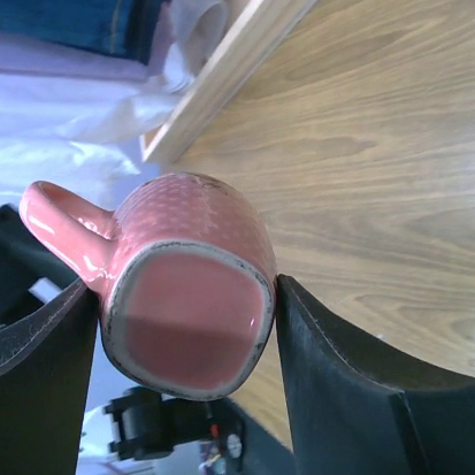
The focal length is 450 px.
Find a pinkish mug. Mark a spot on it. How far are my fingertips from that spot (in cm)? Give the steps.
Where the fingertips would meet: at (188, 285), depth ≈ 14.9 cm
Pinkish mug: at (178, 263), depth ≈ 11.5 cm
Forward = object depth − fingertip depth = 11.5 − 14.9 = -3.4 cm
Right of the fingertips ≈ -0.1 cm
Down from the fingertips ≈ -1.0 cm
Distance = √(forward² + right² + down²) = √((-3.4)² + (-0.1)² + (-1.0)²) = 3.5 cm
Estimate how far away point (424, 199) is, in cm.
32.1
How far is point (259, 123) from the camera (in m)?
0.52
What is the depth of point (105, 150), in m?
0.56
